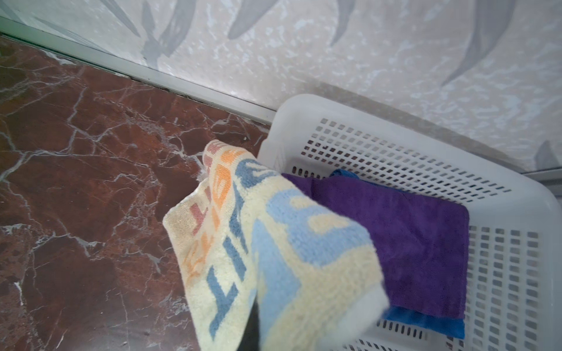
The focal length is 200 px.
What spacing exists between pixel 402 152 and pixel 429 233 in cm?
12.8

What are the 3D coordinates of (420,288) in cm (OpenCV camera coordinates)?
(19.7, 14.1, 26.6)

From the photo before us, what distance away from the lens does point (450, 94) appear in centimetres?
21.9

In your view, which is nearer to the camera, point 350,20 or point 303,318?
point 303,318

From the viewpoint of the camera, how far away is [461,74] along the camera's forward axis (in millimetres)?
195

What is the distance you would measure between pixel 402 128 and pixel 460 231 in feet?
0.580

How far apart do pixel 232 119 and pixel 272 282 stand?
0.267m

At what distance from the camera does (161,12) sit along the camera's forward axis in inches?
8.74

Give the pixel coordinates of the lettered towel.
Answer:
(273, 242)

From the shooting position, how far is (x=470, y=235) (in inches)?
11.43

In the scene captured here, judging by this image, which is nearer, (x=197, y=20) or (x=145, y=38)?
(x=197, y=20)

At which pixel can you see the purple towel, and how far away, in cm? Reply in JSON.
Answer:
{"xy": [410, 237], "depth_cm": 27.7}

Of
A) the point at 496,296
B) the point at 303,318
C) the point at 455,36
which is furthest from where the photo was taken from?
the point at 496,296

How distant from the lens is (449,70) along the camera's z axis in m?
0.195

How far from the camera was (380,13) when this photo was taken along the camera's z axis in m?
0.165

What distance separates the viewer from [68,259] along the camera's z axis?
9.75 inches

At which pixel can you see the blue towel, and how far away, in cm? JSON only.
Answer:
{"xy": [425, 324], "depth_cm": 26.7}

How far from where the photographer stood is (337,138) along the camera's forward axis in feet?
0.787

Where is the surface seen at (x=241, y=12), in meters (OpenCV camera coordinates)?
(-0.032, -0.153, 0.197)

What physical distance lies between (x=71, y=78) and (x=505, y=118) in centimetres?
56.3
